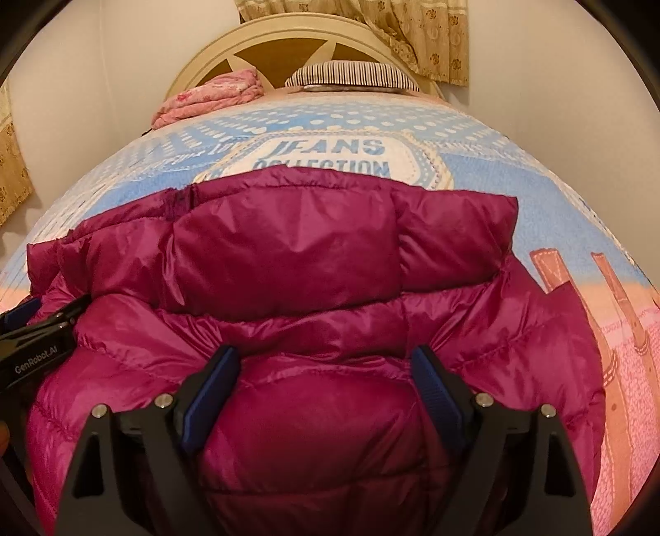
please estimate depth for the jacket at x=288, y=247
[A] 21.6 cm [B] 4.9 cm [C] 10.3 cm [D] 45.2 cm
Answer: C
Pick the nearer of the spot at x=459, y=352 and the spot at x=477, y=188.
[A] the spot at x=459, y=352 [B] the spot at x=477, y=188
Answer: A
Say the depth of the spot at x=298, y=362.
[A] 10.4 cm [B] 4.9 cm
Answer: A
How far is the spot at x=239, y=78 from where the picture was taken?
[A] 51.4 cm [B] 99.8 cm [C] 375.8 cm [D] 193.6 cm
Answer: B
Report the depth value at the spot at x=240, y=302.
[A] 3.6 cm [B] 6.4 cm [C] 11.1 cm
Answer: C
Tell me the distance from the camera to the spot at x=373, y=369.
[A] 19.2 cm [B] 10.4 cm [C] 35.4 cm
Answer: B
